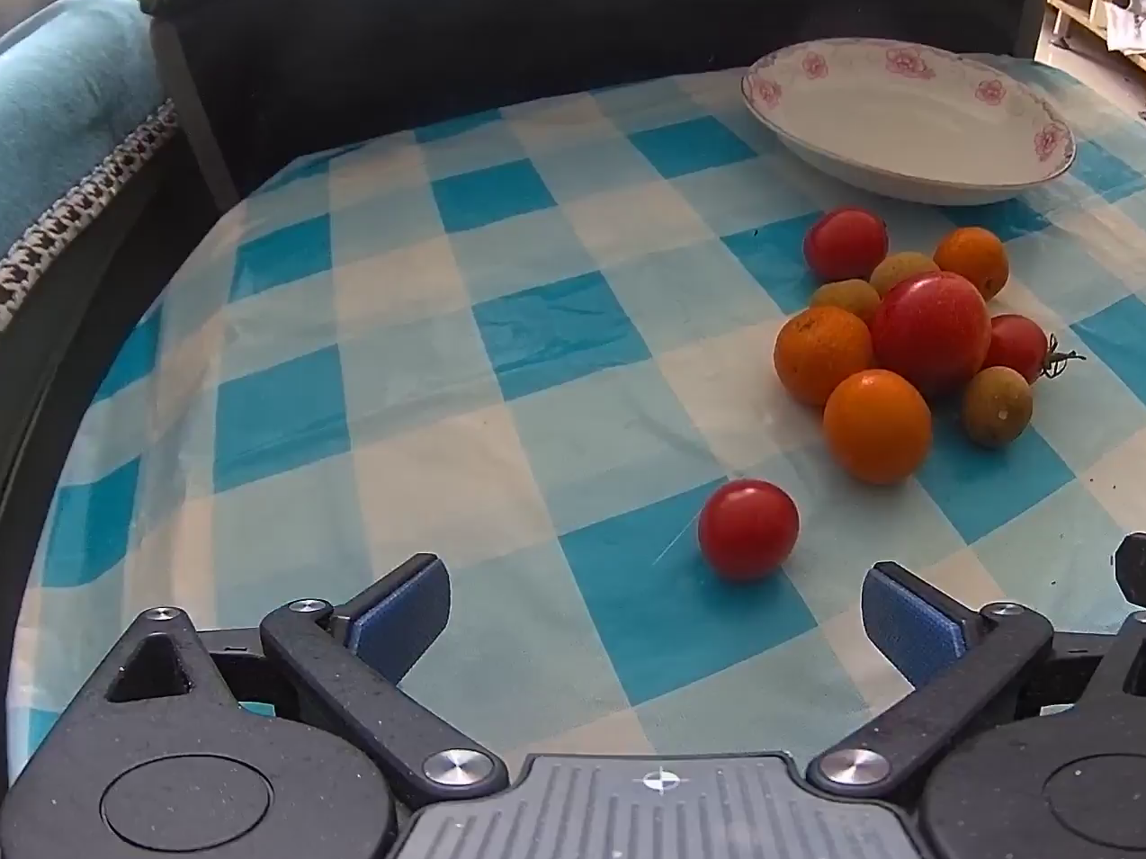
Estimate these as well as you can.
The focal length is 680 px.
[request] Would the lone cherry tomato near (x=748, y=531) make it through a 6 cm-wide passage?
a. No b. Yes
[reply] b.
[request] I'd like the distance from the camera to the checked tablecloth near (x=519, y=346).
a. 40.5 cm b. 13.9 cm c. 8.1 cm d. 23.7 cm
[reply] d.
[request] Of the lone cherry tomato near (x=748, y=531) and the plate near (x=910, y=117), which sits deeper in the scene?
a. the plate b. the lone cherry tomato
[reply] a.
